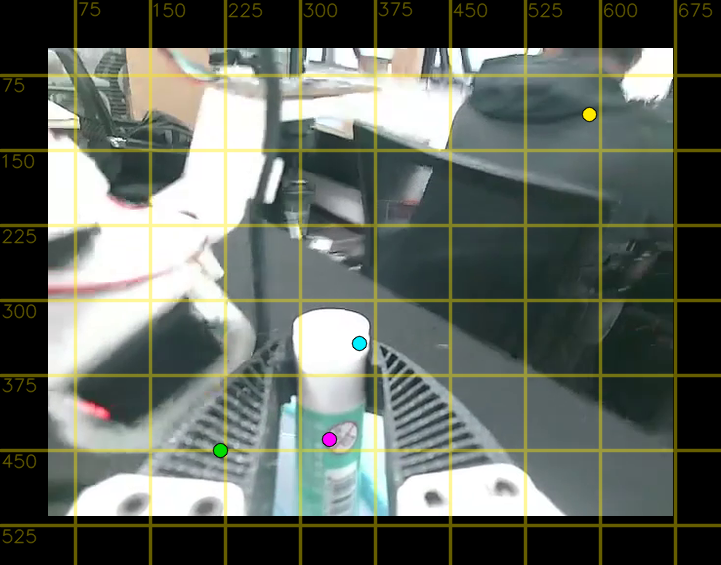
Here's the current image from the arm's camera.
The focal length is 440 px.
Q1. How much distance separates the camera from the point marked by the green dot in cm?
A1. about 8.6 cm

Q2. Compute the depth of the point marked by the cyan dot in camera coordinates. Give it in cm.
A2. about 12.5 cm

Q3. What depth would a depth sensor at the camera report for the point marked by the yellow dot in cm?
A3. about 61.9 cm

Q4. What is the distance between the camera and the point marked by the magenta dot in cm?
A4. about 13.2 cm

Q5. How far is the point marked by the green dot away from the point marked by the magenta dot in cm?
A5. about 5.1 cm

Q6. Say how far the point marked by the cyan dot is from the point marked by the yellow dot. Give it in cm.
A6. about 63.6 cm

